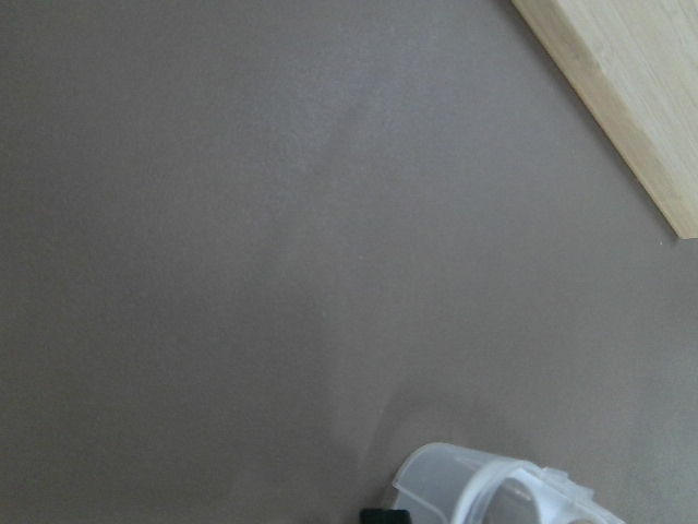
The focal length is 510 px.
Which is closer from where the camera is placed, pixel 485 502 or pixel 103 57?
pixel 103 57

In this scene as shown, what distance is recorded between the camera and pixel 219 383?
14.2cm

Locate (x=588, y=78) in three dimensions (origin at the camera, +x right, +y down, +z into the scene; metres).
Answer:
(0.118, -0.093, 0.251)

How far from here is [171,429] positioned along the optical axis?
0.13 m

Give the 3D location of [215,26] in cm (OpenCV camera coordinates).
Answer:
(-3.9, -6.9, 14.8)

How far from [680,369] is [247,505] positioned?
29.2 cm

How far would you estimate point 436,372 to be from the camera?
0.19 meters

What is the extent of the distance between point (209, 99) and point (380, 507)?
5.55 inches

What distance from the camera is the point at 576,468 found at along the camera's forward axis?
0.24 metres

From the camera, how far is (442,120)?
7.96 inches

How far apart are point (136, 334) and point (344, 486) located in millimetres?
82

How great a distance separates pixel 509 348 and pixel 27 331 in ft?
0.58

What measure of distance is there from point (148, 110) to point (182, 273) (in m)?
0.04

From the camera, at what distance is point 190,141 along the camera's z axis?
0.14 m

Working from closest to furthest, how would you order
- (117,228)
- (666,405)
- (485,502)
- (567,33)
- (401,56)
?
1. (117,228)
2. (485,502)
3. (401,56)
4. (567,33)
5. (666,405)

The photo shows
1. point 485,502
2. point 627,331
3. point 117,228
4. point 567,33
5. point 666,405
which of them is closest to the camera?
point 117,228

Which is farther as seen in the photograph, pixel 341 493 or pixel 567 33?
pixel 567 33

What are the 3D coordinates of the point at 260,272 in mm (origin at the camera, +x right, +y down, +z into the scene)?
(-27, 2, 151)

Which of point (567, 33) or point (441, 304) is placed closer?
point (441, 304)

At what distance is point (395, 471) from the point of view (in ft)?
0.58

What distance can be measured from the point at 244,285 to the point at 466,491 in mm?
92

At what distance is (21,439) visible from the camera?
0.374 feet

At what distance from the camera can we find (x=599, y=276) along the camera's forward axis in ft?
0.87
